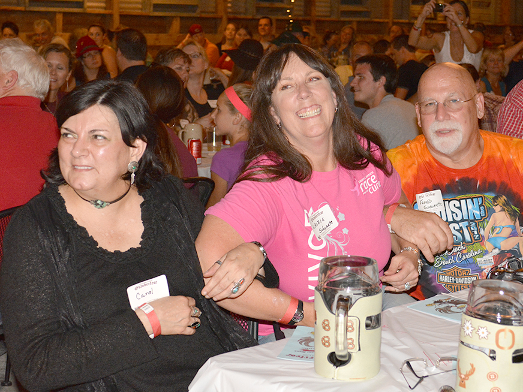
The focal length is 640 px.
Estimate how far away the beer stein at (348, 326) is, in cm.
128.9
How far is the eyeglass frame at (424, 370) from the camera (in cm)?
136.4
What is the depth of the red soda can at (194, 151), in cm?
468.0
